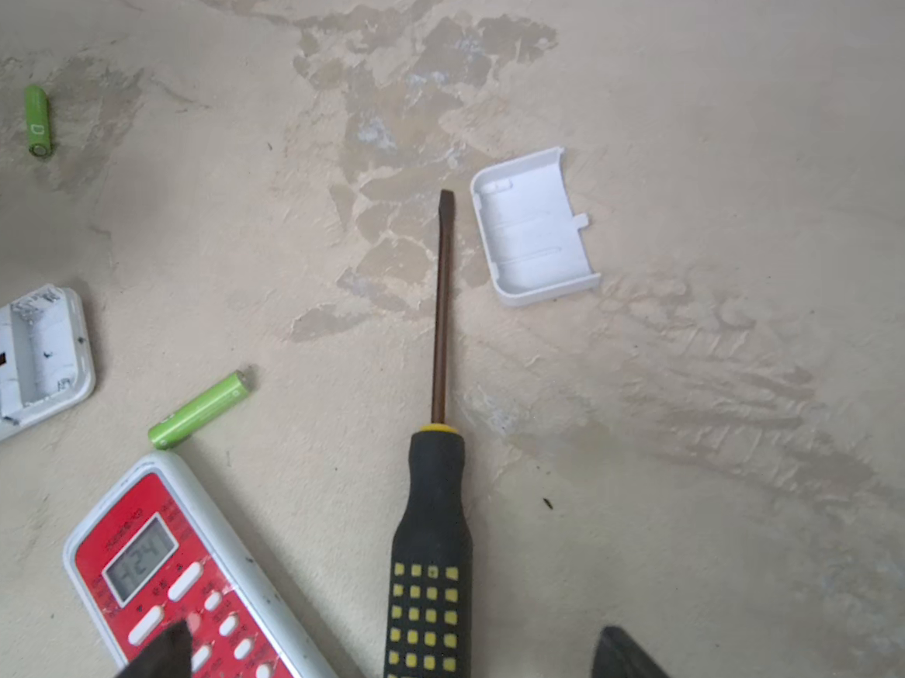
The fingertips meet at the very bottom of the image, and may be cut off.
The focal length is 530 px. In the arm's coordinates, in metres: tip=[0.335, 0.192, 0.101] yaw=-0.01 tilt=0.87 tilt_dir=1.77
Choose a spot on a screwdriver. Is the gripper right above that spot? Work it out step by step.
Screwdriver: pixel (427, 592)
Where the gripper would land: (435, 638)
Gap right in the picture ≈ -0.001 m
Gap up in the picture ≈ 0.011 m
Picture right, in the arm's axes = (cos(yaw), sin(yaw)) = (cos(-0.01), sin(-0.01)) = (1.000, -0.010)
Picture up, in the arm's axes = (-sin(yaw), cos(yaw)) = (0.010, 1.000)
Move = gap right × picture right + gap up × picture up = -0.001 × (1.000, -0.010) + 0.011 × (0.010, 1.000) = (-0.001, 0.011) m
New position = tip + move = (0.335, 0.192) + (-0.001, 0.011) = (0.334, 0.203) m
Length of the move = √((-0.001)² + 0.011²) = 0.011 m
Lined up (within 0.02 m)? 0.011 < 0.02, so yes
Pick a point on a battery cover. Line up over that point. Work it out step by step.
Battery cover: pixel (535, 231)
Where the gripper would land: (435, 638)
Gap right in the picture ≈ 0.042 m
Gap up in the picture ≈ 0.132 m
Picture right, in the arm's axes = (cos(yaw), sin(yaw)) = (cos(-0.01), sin(-0.01)) = (1.000, -0.010)
Picture up, in the arm's axes = (-sin(yaw), cos(yaw)) = (0.010, 1.000)
Move = gap right × picture right + gap up × picture up = 0.042 × (1.000, -0.010) + 0.132 × (0.010, 1.000) = (0.043, 0.132) m
New position = tip + move = (0.335, 0.192) + (0.043, 0.132) = (0.378, 0.324) m
Length of the move = √(0.043² + 0.132²) = 0.139 m
Already lined up (within 0.02 m)? 0.139 ≥ 0.02, so no
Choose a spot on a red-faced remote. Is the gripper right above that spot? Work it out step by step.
Red-faced remote: pixel (217, 634)
Where the gripper would land: (435, 638)
Gap right in the picture ≈ -0.073 m
Gap up in the picture ≈ -0.001 m
Picture right, in the arm's axes = (cos(yaw), sin(yaw)) = (cos(-0.01), sin(-0.01)) = (1.000, -0.010)
Picture up, in the arm's axes = (-sin(yaw), cos(yaw)) = (0.010, 1.000)
Move = gap right × picture right + gap up × picture up = -0.073 × (1.000, -0.010) + (-0.001) × (0.010, 1.000) = (-0.073, 0.000) m
New position = tip + move = (0.335, 0.192) + (-0.073, 0.000) = (0.262, 0.192) m
Length of the move = √((-0.073)² + 0.000²) = 0.073 m
Lined up (within 0.02 m)? 0.073 ≥ 0.02, so no
